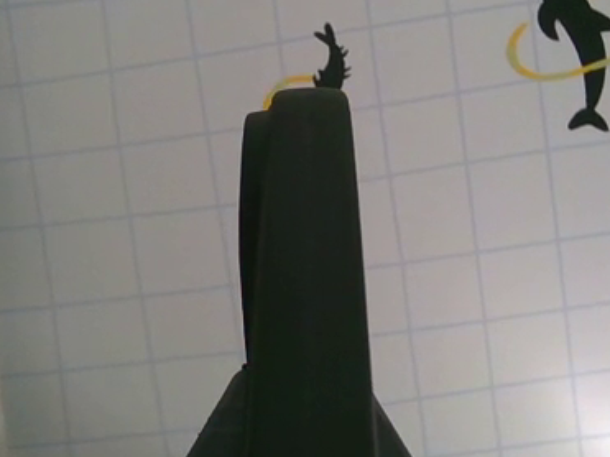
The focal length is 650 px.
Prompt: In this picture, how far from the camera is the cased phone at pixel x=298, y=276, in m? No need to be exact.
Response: 0.06 m.

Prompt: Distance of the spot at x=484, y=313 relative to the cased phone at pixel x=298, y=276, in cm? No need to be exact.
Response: 60 cm.

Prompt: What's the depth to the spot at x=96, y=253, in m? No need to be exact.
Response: 0.62 m.

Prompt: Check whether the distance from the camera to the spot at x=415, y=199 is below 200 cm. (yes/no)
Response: Yes.

